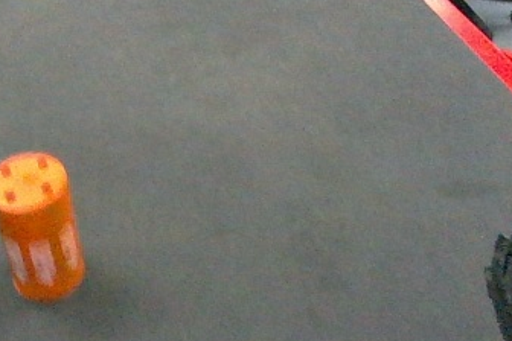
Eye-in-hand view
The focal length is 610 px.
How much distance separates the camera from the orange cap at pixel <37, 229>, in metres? 0.334 m, roughly.
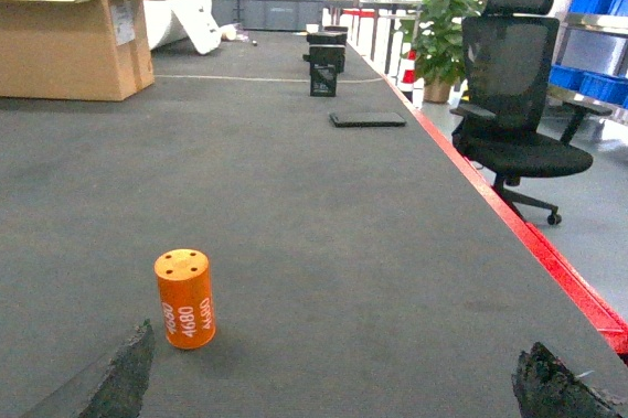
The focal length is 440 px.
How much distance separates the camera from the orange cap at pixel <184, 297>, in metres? 0.363 m, roughly.
